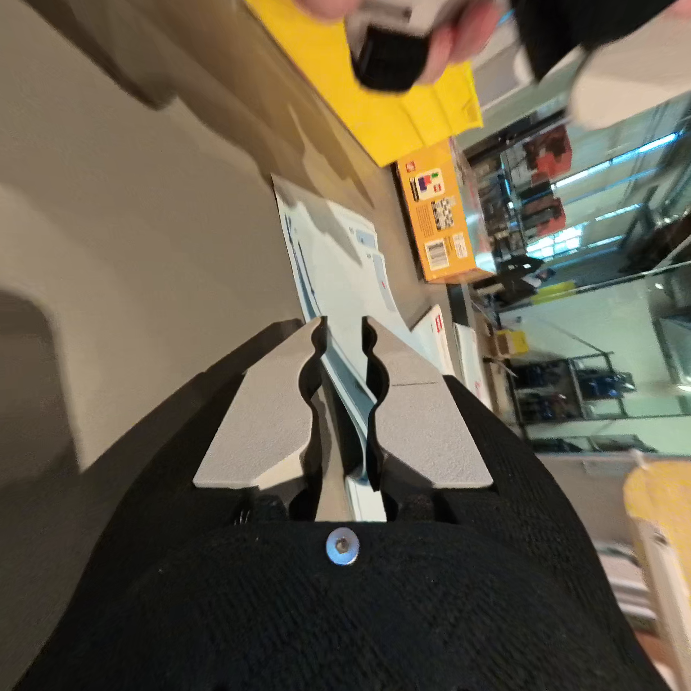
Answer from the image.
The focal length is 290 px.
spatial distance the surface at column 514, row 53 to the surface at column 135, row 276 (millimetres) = 3784
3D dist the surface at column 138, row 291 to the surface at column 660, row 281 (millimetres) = 7292
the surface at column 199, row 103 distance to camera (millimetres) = 139
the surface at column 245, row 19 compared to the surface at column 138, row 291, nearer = surface at column 138, row 291
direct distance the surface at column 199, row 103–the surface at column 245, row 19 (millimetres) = 96
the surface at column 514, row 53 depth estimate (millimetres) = 2502
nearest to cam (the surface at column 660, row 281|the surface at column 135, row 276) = surface at column 135, row 276
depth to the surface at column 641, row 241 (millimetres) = 4990
